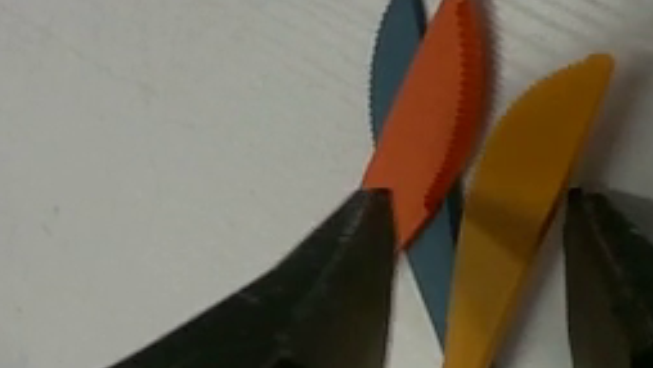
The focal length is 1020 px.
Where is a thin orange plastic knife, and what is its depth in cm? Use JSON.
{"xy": [430, 127], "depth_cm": 15.9}
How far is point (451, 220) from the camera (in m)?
0.165
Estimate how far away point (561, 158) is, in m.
0.145
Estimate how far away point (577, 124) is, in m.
0.142
